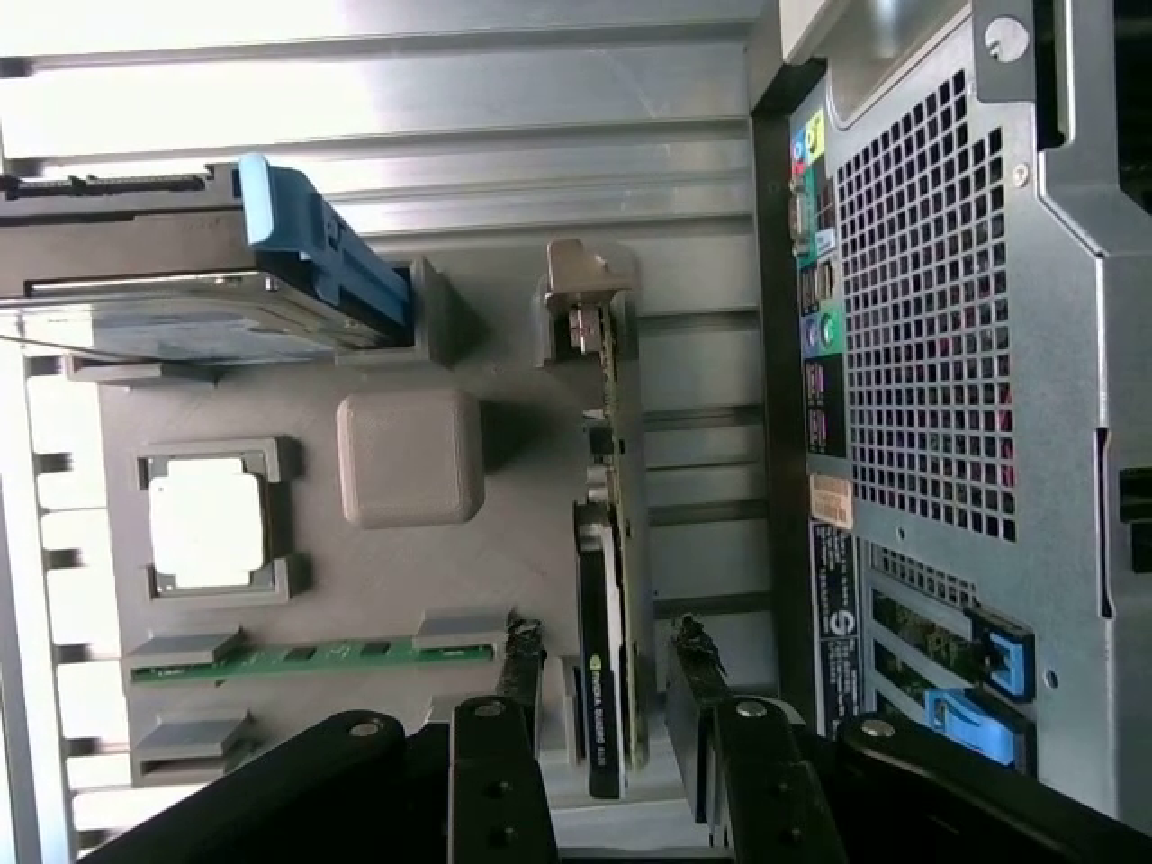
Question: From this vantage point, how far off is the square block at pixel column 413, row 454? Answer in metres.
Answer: ~0.149 metres

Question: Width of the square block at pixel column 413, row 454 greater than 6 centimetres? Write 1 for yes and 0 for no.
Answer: 0

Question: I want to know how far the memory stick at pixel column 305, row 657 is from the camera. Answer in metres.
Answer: ~0.274 metres

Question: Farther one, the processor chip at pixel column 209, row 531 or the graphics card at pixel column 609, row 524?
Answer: The processor chip

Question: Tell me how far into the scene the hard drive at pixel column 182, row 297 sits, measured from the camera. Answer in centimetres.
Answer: ~14.5 centimetres

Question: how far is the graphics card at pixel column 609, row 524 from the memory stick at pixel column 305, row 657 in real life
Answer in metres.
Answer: ~0.141 metres

